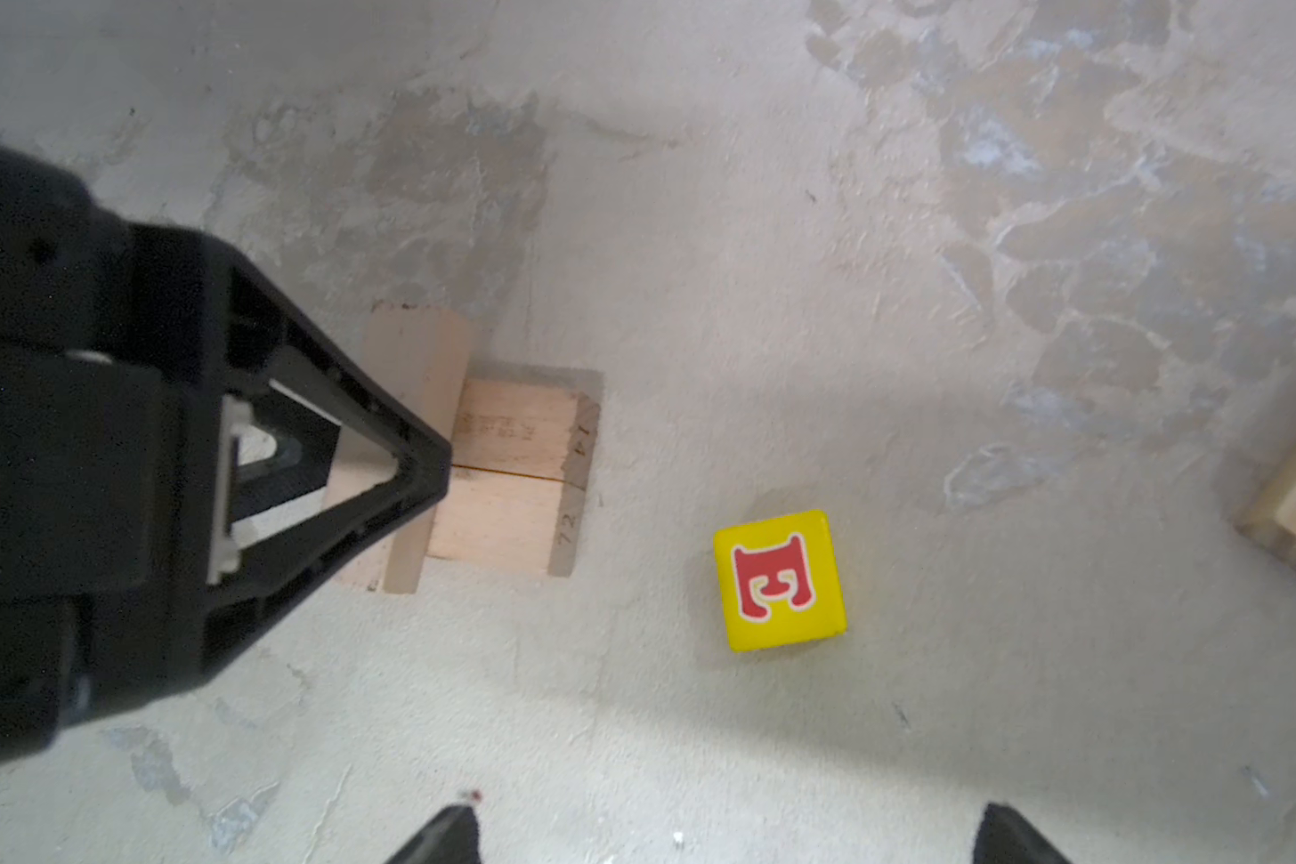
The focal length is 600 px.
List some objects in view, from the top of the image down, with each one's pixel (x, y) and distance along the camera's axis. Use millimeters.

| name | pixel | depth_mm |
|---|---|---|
| wooden block | [515, 428] | 172 |
| wooden block | [524, 523] | 167 |
| yellow cube | [779, 582] | 146 |

